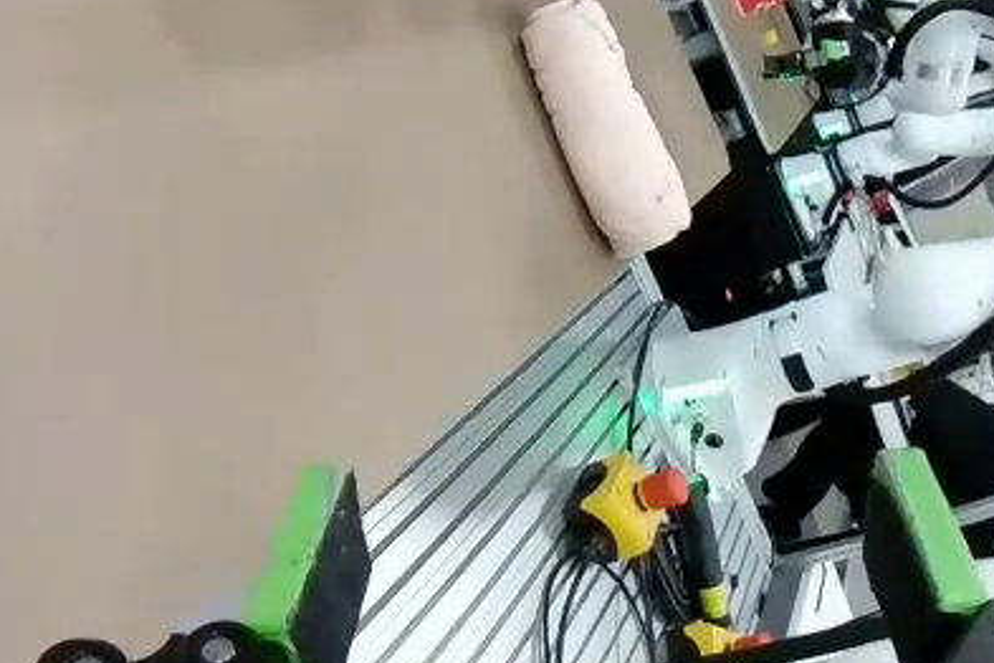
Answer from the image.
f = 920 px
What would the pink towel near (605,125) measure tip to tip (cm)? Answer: roughly 21.0 centimeters
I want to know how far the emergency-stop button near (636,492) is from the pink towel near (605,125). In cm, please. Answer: roughly 34.7 centimeters
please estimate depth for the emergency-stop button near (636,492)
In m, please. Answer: roughly 0.831 meters
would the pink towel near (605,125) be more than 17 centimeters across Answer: no
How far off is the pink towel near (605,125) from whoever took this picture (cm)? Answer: roughly 71.6 centimeters
